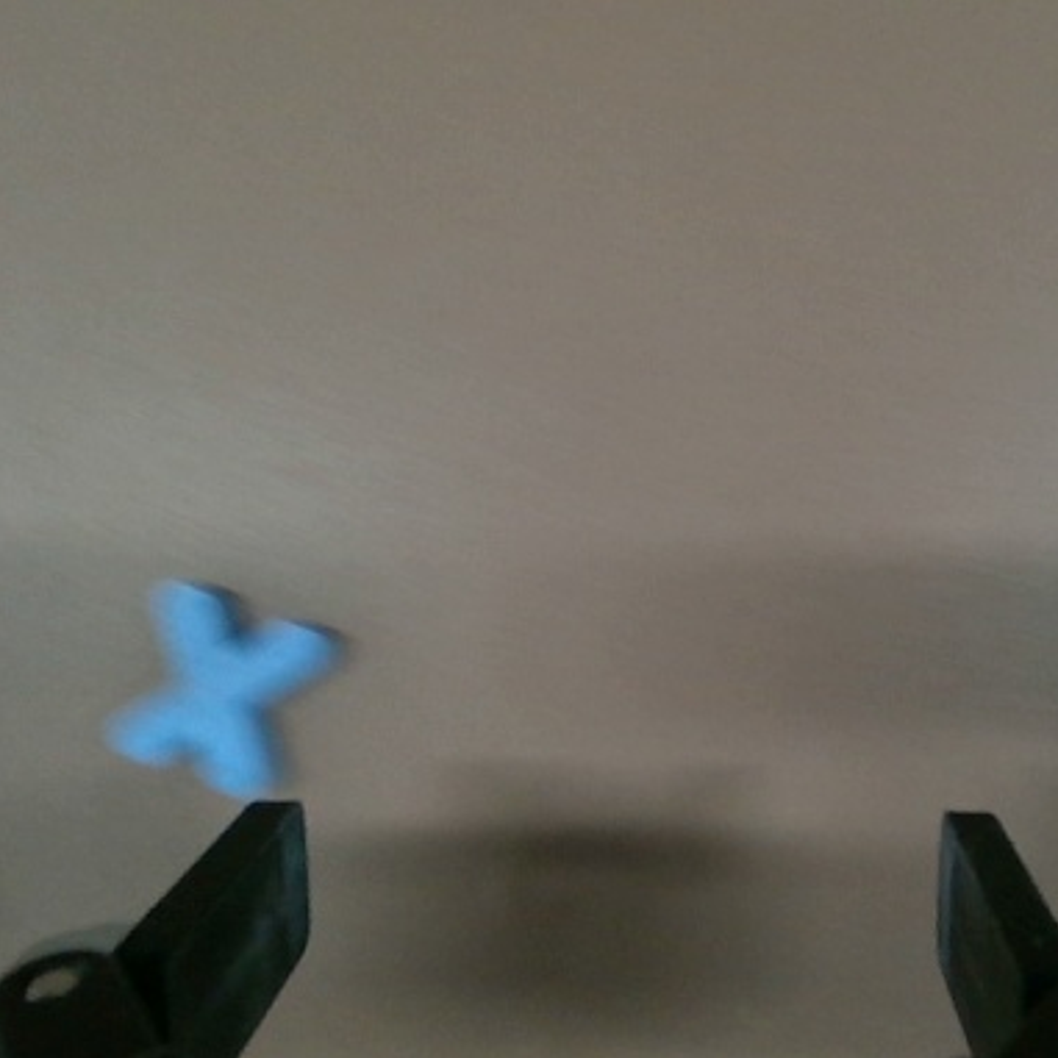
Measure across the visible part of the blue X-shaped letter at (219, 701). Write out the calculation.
Physical size ≈ 2.8 cm
Edges: (195, 769), (249, 620)
Size in the image = √((249 - 195)² + (769 - 620)²) = 158 px
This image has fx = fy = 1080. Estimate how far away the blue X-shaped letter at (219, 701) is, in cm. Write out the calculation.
Distance = focal length × physical size / size in the image = 1080 × 2.8 / 158 = 19.1 cm
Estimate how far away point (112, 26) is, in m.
0.206
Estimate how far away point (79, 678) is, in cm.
19.4
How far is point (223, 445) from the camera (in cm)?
19.9
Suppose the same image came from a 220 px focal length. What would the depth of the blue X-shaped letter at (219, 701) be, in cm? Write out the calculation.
Distance = focal length × physical size / size in the image = 220 × 2.8 / 158 = 3.9 cm
